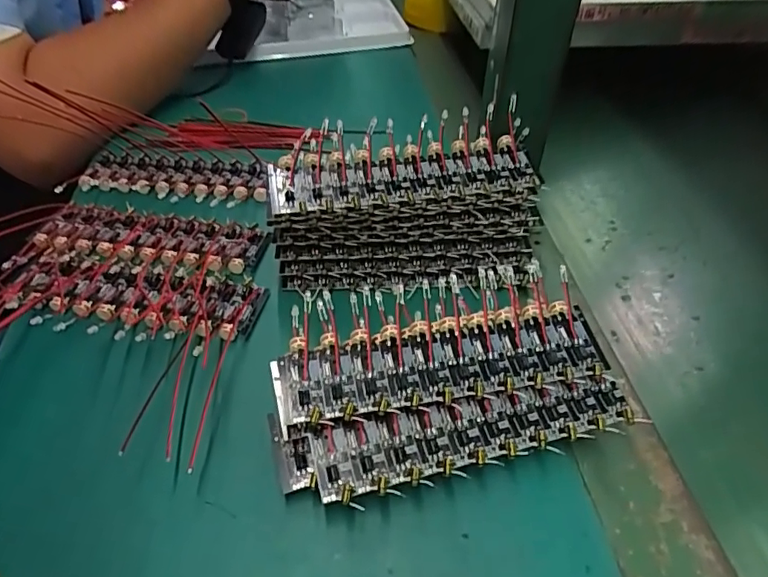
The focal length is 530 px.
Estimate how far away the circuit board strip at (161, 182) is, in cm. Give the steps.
Edge pixels: (79, 176), (267, 191)
Real span: about 14.8 cm
Span in pixels = sqrt((267 - 79)^2 + (191 - 176)^2) = 189 px
Depth = focal length * real span / span in pixels = 530 * 14.8 / 189 = 41.5 cm
